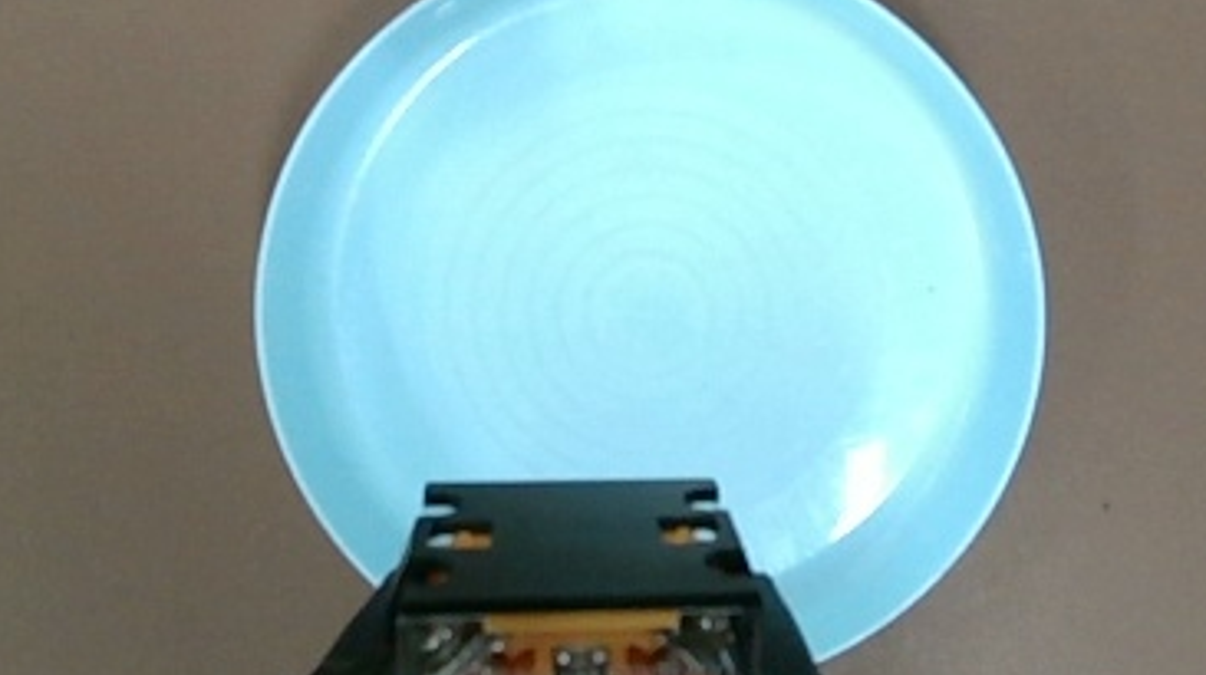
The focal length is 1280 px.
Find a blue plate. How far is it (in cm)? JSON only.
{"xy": [644, 205], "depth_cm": 31.3}
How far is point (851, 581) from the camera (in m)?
0.317
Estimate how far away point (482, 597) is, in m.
0.127
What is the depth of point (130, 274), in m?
0.324
